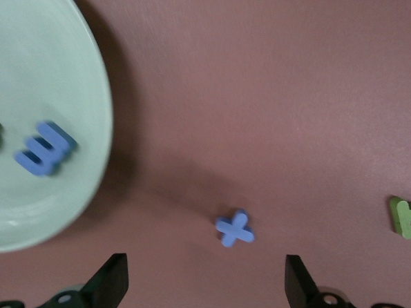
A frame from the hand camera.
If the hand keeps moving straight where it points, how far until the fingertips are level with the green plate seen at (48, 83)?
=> Estimated 1.9 cm.
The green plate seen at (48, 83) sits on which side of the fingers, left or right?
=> The answer is left.
